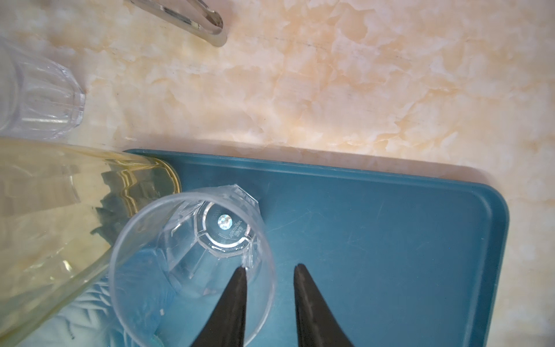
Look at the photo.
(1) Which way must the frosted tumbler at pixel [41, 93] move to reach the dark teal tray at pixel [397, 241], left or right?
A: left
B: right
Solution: B
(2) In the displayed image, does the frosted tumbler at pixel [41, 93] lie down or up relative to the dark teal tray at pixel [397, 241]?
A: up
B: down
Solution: A
